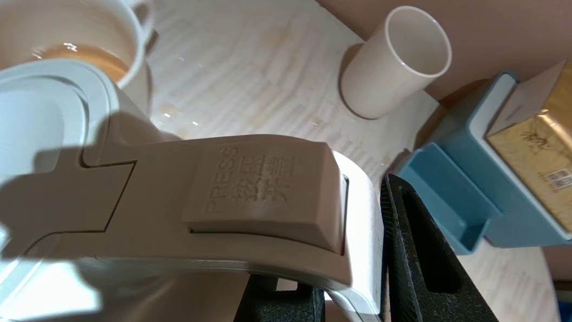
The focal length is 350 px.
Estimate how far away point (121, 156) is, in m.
0.077
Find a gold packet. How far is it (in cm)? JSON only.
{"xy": [570, 146], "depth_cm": 28.9}
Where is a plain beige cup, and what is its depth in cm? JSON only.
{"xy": [396, 60], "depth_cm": 29.9}
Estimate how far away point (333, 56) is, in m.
0.398
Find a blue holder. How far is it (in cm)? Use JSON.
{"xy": [461, 201], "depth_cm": 38.8}
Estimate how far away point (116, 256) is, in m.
0.062
